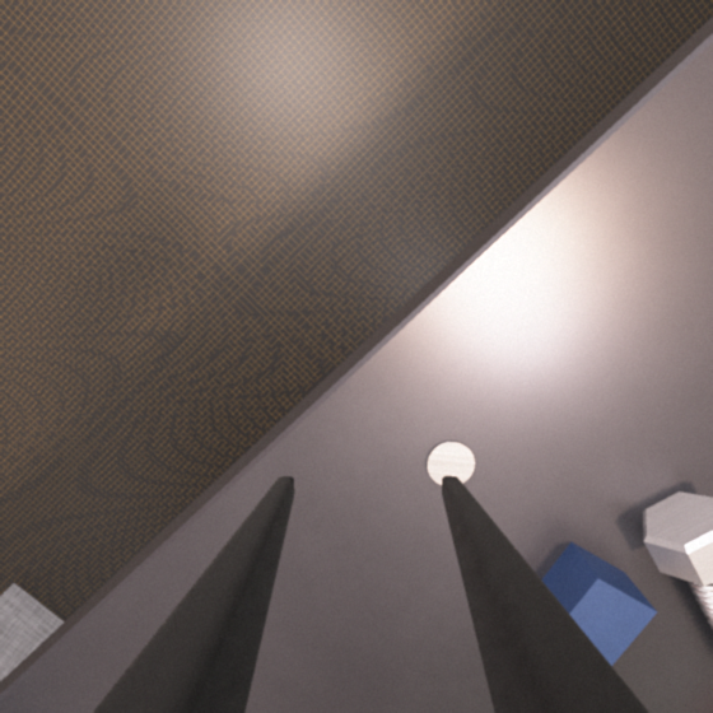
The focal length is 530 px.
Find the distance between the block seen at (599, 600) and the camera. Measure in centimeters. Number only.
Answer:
21.1
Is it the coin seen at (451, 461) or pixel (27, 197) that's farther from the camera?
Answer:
pixel (27, 197)
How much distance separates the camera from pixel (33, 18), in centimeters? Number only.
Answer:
80.2
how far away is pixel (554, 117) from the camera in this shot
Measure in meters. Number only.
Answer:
0.847
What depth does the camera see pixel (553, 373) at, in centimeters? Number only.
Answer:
21.6
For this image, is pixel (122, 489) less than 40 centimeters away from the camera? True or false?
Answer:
false
